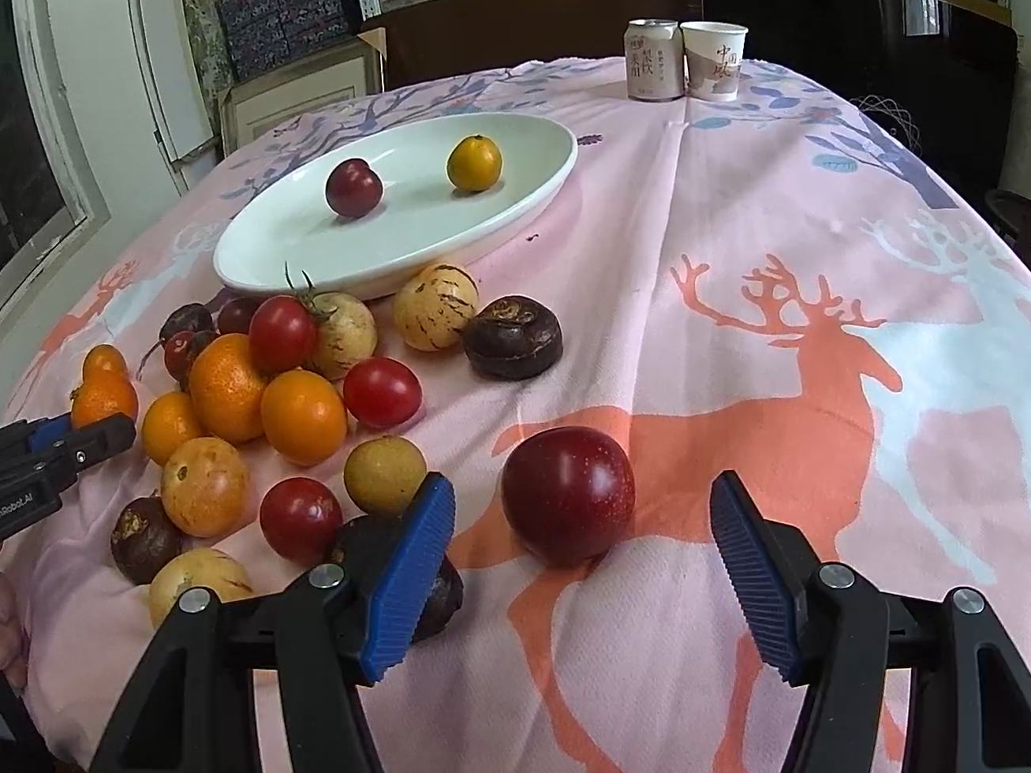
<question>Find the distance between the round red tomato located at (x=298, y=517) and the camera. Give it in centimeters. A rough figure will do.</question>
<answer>13 cm</answer>
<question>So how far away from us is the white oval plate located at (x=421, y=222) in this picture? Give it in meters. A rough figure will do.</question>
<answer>0.29 m</answer>
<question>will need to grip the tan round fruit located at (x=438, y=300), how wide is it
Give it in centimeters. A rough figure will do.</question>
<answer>4 cm</answer>
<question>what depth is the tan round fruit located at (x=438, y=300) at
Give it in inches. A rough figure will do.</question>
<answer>8 in</answer>
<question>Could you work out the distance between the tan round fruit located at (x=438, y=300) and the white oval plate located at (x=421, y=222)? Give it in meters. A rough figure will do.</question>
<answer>0.12 m</answer>
